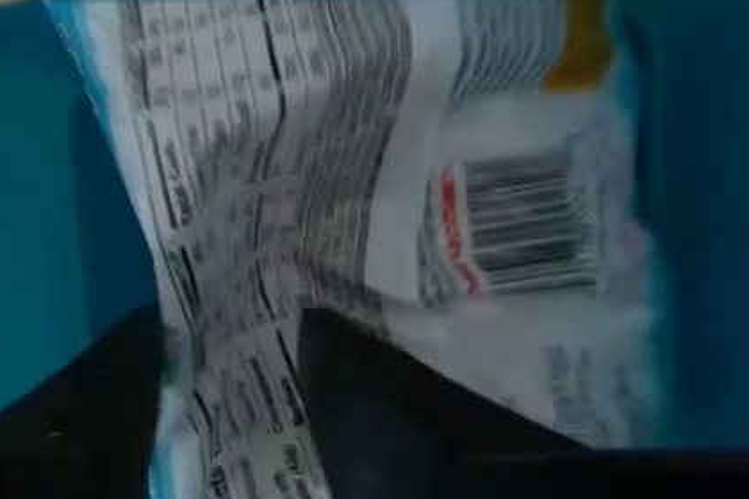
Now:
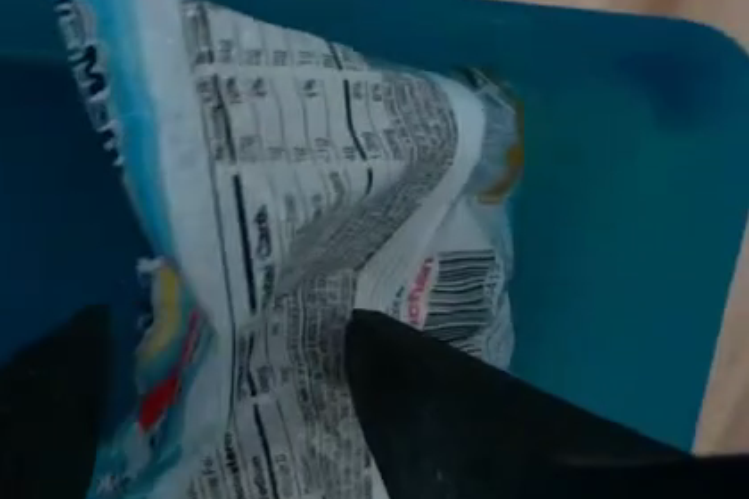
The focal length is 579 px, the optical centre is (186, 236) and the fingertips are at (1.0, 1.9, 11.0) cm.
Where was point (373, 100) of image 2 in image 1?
[300, 28]
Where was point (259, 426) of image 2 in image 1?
[283, 348]
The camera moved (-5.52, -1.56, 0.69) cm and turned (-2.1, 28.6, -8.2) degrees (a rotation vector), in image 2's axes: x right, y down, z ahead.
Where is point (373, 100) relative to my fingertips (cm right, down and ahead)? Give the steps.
Match in image 1: (300, 28)
Lens distortion: small
Corrected for the turn = (300, 28) rotated by (2.1, -28.6, 8.2) degrees = (36, -2)
Parallax in x = 36 - 373 = -337 px
Pixels from centre = 36 - 186 = -150 px
Depth = (focal length · move right - pixels from centre · move ahead) / parallax = (579 · (-5.52) - (-150) · 0.69) / (-337) = (-3196.08 - (-103.5)) / (-337) = -3092.58 / (-337) = 9.2 cm
Right of the camera = (x - centre x) · depth / focal length = (373 - 186) · 9.2 / 579 = 3.0 cm
Down from the camera = (y - centre y) · depth / focal length = (100 - 236) · 9.2 / 579 = -2.2 cm
Offset = (right, down, depth) - fingertips = (3.0, -2.2, 9.2) - (1.0, 1.9, 11.0) = (2.0, -4.1, -1.8) cm
Would the fingertips close on that exact spot? no
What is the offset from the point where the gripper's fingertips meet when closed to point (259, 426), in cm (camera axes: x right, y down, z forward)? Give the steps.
Match in image 1: (283, 348)
Lens distortion: small
Corrected for the turn = (283, 348) rotated by (2.1, -28.6, 8.2) degrees = (-30, 322)
Parallax in x = -30 - 259 = -289 px
Pixels from centre = -30 - 186 = -216 px
Depth = (focal length · move right - pixels from centre · move ahead) / parallax = (579 · (-5.52) - (-216) · 0.69) / (-289) = (-3196.08 - (-149.04)) / (-289) = -3047.04 / (-289) = 10.5 cm
Right of the camera = (x - centre x) · depth / focal length = (259 - 186) · 10.5 / 579 = 1.3 cm
Down from the camera = (y - centre y) · depth / focal length = (426 - 236) · 10.5 / 579 = 3.4 cm
Offset = (right, down, depth) - fingertips = (1.3, 3.4, 10.5) - (1.0, 1.9, 11.0) = (0.3, 1.5, -0.5) cm
Would the fingertips close on that exact spot? maybe
